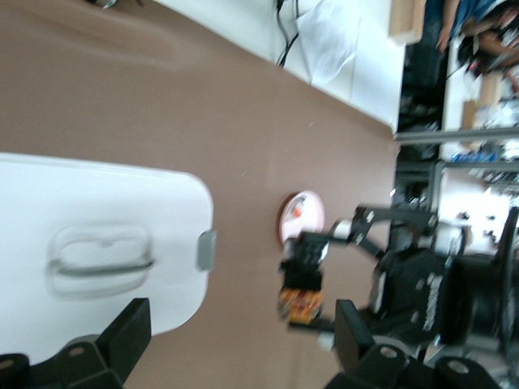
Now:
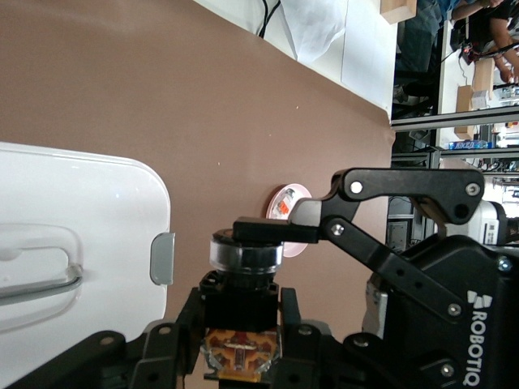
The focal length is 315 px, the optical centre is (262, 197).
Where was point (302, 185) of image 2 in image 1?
[314, 192]
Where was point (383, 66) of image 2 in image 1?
[390, 85]
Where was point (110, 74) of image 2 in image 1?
[163, 102]
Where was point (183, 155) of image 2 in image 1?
[215, 167]
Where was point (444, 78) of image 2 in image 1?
[449, 93]
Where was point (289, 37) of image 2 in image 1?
[305, 63]
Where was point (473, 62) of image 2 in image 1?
[479, 77]
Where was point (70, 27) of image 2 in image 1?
[136, 68]
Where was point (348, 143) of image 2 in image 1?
[355, 156]
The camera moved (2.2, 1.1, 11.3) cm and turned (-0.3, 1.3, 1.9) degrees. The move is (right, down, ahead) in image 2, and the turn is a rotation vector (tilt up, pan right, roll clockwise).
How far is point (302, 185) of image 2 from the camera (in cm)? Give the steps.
Match in image 1: (314, 192)
Lens distortion: small
Corrected for the turn = (314, 192) rotated by (0.3, -1.3, -1.9) degrees = (306, 189)
Parallax in x = 306 - 302 = 4 px, too small to triangulate
Estimated depth ≈ 79.2 cm
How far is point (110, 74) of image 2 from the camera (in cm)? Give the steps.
Match in image 1: (163, 102)
Lens distortion: small
Corrected for the turn = (163, 102) rotated by (0.3, -1.3, -1.9) degrees = (152, 103)
Parallax in x = 152 - 110 = 42 px
Pixels from centre = 152 - 262 = -110 px
Depth = (focal length × move right - pixels from centre × move ahead) / parallax = (315 × 2.2 - (-110) × 11.3) / 42 = (693 - (-1243)) / 42 = 1936 / 42 = 46.1 cm
